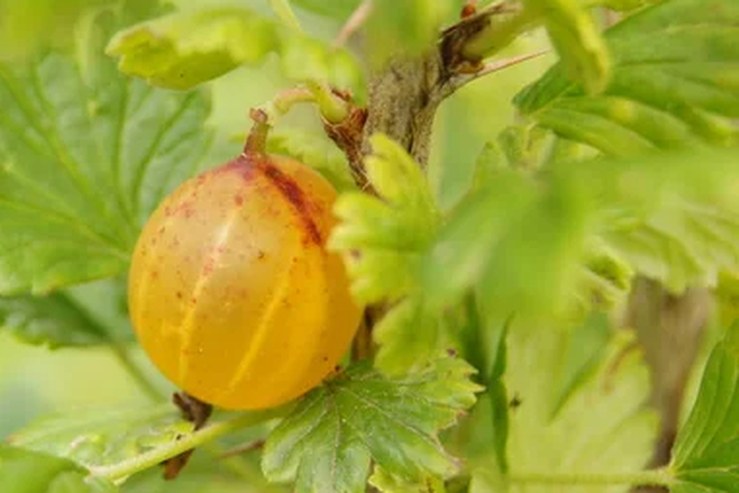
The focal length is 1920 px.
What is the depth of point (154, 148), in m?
0.167
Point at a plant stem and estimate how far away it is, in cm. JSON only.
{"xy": [183, 445], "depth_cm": 14.6}
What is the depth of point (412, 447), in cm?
14.0
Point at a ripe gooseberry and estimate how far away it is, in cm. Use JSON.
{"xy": [243, 284], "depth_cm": 13.9}
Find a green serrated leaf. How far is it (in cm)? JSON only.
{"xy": [43, 164], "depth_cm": 16.4}
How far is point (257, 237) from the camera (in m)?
0.139
